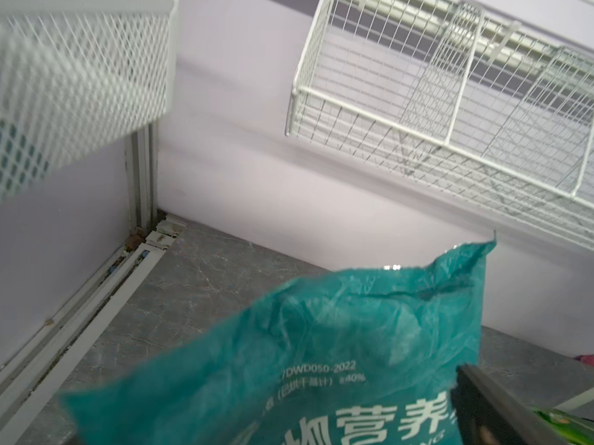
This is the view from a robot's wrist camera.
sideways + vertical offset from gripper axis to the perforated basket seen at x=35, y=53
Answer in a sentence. You'd move 0.088m left and 0.090m up.
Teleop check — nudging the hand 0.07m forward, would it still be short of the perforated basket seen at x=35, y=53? no
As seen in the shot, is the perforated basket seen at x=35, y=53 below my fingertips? No.
